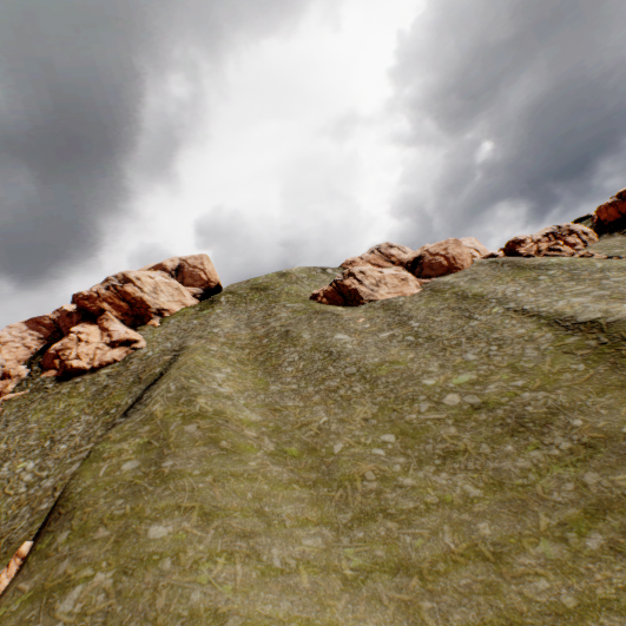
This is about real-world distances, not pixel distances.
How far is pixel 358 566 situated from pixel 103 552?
39.2ft

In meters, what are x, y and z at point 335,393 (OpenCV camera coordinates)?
(1.98, 7.04, 32.54)

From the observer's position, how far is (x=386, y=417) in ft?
90.1

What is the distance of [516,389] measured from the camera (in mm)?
25315

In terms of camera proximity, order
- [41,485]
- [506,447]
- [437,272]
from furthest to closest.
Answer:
[437,272]
[41,485]
[506,447]

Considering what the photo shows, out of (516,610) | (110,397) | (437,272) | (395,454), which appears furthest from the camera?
(437,272)

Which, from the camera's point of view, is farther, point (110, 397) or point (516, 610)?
point (110, 397)

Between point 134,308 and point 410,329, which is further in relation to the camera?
point 134,308

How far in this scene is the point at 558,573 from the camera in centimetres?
1386

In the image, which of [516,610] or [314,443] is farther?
[314,443]

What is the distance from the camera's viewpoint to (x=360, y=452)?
80.2 ft

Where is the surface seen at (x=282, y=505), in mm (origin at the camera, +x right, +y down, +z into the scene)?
(-1652, 10537, 20305)

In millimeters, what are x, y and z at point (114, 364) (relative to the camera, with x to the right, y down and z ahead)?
(-29052, 7772, 55884)

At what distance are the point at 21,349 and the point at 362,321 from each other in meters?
57.1

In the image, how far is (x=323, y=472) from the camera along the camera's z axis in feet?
76.4

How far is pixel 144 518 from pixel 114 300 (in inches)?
2101

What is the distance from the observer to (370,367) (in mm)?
34963

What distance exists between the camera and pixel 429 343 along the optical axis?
3674 centimetres

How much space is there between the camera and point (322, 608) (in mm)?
13961

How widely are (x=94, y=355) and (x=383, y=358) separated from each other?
148 feet

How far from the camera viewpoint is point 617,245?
47.5 m

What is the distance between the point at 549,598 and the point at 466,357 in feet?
66.6

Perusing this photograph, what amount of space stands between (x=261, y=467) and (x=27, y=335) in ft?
202
